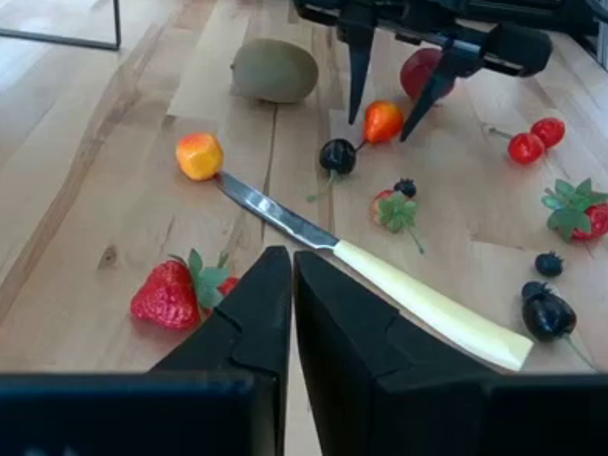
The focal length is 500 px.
Input: If someone who confuses left with right were asked to point at the object on the right here, which would they point at, the kiwi or the strawberry at pixel (577, 205)?
Output: the kiwi
Input: If the kiwi is struck on the side facing away from the strawberry at pixel (577, 205), which way does it get knocked from the camera's view, left or right?
Output: right
